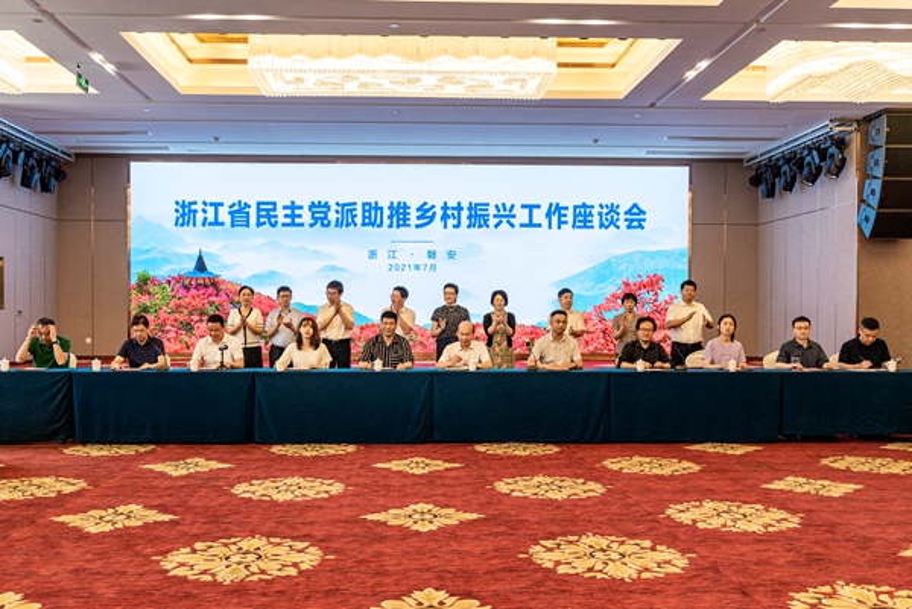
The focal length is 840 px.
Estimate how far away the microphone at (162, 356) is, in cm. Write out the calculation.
Edge pixels: (162, 342), (161, 370)
Physical size across the line of sight ≈ 29.9 cm
Size in pixels = √((162 - 161)² + (370 - 342)²) = 28 px
Distance from the camera = focal length · physical size / size in pixels = 840 · 29.9 / 28 = 897.0 cm
